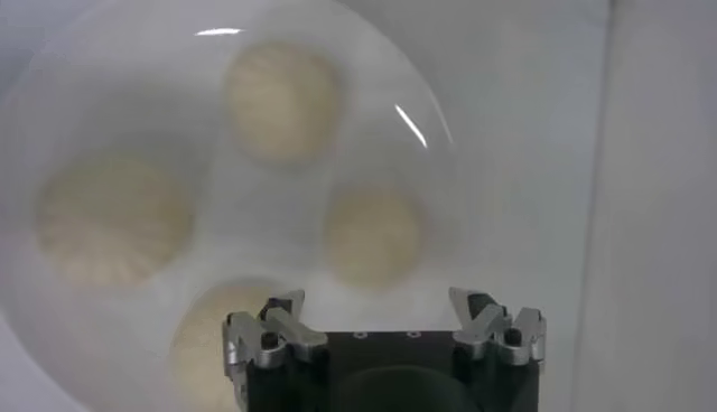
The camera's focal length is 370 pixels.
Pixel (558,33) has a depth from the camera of 34.7 cm.
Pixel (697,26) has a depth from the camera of 33.0 cm.
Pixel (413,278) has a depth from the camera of 30.3 cm.
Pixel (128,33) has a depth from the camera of 22.9 cm.
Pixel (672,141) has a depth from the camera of 33.7 cm.
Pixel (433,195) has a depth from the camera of 30.6 cm.
